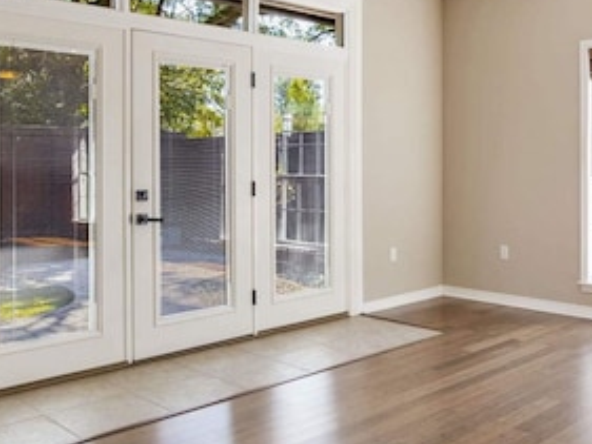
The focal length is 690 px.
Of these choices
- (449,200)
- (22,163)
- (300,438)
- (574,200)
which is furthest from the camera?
(449,200)

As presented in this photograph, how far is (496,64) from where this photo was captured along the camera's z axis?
6017 millimetres

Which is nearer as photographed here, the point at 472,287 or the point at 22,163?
the point at 22,163

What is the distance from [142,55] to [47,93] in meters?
0.63

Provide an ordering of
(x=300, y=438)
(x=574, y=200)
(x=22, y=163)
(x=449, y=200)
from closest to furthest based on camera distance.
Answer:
(x=300, y=438), (x=22, y=163), (x=574, y=200), (x=449, y=200)

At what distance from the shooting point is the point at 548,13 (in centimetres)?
558

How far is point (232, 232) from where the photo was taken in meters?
5.02

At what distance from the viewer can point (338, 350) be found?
15.6ft

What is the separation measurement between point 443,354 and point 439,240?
2.15 m

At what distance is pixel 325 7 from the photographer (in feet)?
18.0

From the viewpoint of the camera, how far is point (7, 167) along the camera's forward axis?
4.06 m

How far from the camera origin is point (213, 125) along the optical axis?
4.87m

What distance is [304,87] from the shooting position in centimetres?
537

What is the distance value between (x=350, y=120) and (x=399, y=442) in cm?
311

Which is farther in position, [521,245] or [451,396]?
[521,245]

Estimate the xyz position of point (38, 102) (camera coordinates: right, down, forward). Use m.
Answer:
(-1.45, -0.70, 4.15)

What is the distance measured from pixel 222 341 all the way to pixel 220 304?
0.26 m

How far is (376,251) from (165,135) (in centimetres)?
224

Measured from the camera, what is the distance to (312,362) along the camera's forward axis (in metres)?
4.48

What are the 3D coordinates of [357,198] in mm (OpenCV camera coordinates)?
(533, -200, 5772)

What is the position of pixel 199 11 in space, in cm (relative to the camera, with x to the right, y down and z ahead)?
(-65, -146, 479)

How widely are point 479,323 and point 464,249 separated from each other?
1.15 metres
